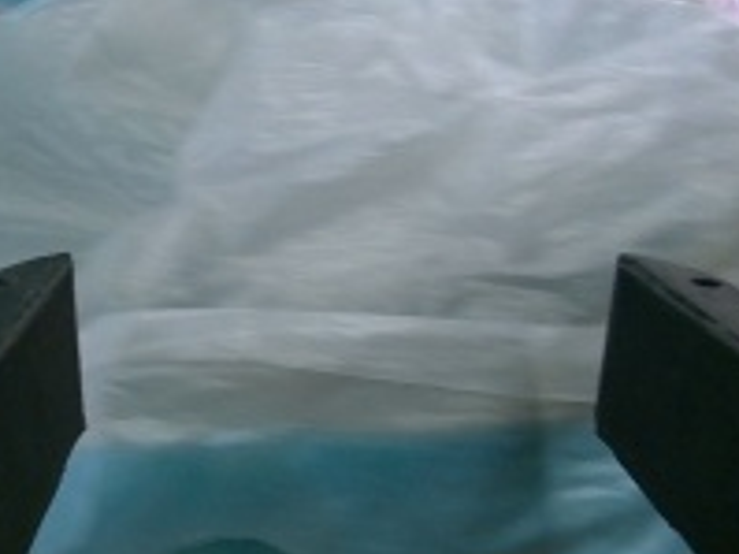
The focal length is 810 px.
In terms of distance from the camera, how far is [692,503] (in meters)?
0.089

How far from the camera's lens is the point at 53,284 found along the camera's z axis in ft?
0.285

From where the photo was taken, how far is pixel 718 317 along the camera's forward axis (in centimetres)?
8.8

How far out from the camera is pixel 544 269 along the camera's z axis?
0.127 meters

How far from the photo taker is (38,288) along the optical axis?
0.278 ft

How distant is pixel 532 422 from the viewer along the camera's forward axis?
0.405 feet

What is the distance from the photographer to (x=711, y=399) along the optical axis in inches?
3.37

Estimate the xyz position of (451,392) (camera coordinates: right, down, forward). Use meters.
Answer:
(0.011, 0.017, 0.119)

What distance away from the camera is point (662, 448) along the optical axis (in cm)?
9.3

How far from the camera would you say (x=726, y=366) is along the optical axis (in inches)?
3.29

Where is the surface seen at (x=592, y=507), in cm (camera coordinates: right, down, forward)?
(3.4, 3.5, 12.9)
